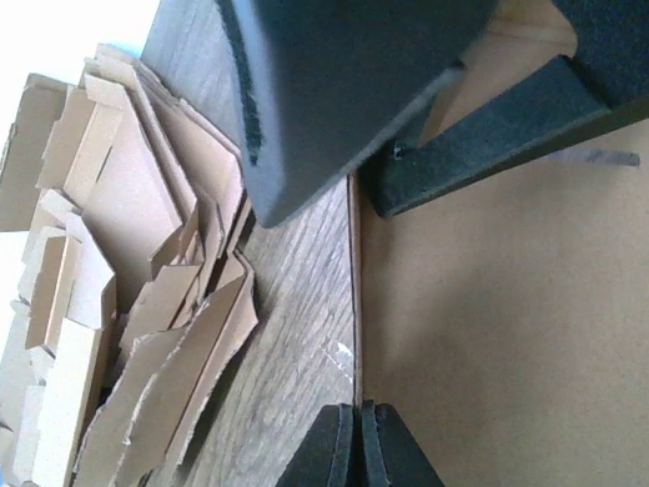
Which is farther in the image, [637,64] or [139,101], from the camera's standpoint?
[139,101]

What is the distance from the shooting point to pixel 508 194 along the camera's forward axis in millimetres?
156

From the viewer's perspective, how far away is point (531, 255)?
6.26 inches

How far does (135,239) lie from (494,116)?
41.4 centimetres

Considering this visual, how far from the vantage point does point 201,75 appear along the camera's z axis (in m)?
0.44

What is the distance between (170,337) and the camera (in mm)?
313

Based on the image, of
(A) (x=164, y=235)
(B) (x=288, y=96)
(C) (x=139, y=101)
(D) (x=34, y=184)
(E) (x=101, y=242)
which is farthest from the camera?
(D) (x=34, y=184)

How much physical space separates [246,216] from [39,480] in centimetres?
24.2

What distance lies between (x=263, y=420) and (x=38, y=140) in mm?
440

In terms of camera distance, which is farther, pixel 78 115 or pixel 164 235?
pixel 78 115

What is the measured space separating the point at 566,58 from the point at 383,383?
0.10 metres

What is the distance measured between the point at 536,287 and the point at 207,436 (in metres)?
0.28

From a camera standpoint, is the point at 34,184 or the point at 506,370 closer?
the point at 506,370

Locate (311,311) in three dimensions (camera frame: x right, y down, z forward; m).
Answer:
(-0.008, 0.041, 0.297)

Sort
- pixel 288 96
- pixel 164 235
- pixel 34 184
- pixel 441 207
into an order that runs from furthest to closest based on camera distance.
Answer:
pixel 34 184
pixel 164 235
pixel 441 207
pixel 288 96

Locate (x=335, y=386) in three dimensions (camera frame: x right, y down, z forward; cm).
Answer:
(0.6, 8.1, 27.4)

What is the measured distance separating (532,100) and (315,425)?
2.53 inches

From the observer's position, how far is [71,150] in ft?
1.74

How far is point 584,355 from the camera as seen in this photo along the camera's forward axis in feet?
0.54

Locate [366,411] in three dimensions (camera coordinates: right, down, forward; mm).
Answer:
(7, 29, 84)

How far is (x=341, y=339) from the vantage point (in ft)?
0.90

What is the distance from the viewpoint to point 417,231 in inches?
5.69

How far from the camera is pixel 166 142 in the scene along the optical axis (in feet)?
1.31
